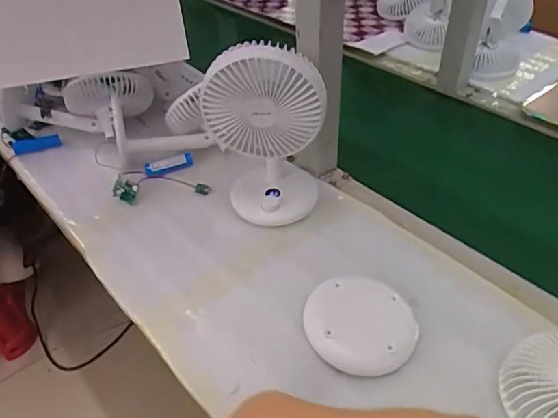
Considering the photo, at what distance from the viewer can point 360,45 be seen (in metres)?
1.007

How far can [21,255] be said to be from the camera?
4.920 ft

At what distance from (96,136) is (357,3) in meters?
0.694

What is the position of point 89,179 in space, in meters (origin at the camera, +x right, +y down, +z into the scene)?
(-0.290, -0.046, 0.756)

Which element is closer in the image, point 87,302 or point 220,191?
point 220,191

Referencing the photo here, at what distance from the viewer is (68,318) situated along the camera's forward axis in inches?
57.36

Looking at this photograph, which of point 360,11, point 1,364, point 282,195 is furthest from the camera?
point 1,364

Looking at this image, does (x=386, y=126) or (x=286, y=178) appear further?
(x=386, y=126)

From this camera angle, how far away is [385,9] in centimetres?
103.7

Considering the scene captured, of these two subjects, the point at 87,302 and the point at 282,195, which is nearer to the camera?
the point at 282,195

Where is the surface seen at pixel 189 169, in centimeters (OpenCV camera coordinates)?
(-13.0, -5.7, 72.1)

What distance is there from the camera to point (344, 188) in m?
0.682

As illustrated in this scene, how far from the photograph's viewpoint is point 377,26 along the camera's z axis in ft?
3.322

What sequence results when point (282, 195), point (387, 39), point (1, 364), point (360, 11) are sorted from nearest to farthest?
point (282, 195) < point (387, 39) < point (360, 11) < point (1, 364)

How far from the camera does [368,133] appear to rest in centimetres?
105.5

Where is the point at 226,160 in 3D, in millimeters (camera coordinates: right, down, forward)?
(-77, -70, 713)

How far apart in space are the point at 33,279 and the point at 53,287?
0.285 ft

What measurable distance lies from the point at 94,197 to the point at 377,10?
0.690 meters

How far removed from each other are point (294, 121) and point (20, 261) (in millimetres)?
1270

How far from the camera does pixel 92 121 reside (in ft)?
2.589

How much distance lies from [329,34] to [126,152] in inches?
13.59

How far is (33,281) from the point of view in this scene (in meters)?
1.508

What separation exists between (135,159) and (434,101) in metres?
0.546
